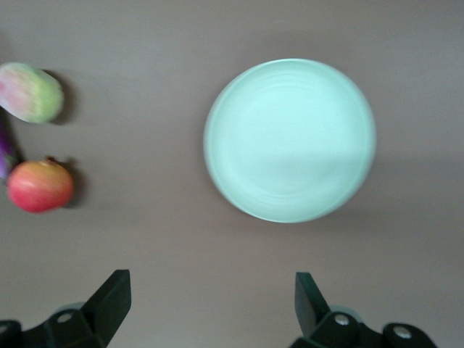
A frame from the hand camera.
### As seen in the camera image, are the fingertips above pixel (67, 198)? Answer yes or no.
no

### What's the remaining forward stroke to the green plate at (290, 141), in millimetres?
250

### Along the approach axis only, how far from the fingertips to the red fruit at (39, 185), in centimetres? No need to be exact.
23

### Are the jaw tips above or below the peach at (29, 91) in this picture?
below

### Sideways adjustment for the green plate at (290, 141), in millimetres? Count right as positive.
94

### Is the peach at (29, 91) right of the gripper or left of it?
left

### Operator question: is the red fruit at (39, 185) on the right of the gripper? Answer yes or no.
no

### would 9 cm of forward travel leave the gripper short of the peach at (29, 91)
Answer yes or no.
yes

